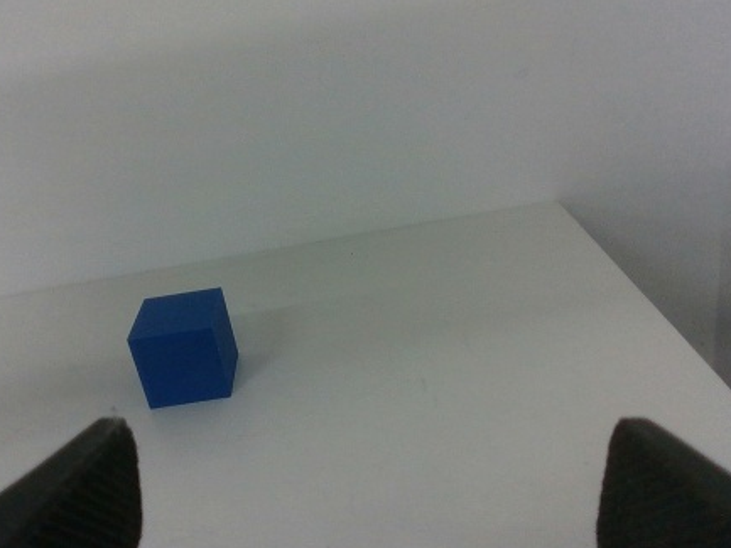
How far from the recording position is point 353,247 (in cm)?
64.2

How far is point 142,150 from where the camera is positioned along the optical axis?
24.32 inches

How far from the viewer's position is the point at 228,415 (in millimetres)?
448

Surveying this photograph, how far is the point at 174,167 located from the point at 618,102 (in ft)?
1.215

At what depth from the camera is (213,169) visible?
631 millimetres

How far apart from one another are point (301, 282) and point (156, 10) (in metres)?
0.233

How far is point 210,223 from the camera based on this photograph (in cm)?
65.2

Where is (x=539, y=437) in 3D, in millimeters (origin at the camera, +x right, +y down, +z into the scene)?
(91, 86, 405)

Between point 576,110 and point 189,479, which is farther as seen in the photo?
point 576,110

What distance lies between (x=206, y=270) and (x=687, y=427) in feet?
1.282

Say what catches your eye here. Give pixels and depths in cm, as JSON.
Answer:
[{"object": "blue cube", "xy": [183, 348], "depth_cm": 44.2}]

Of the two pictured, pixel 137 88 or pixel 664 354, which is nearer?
pixel 664 354

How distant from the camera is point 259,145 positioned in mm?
626

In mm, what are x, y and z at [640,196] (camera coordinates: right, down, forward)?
(240, -68, 683)

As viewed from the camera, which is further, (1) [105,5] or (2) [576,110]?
(2) [576,110]

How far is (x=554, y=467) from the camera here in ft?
1.263

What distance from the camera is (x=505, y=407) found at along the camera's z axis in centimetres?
43.0

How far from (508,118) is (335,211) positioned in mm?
164
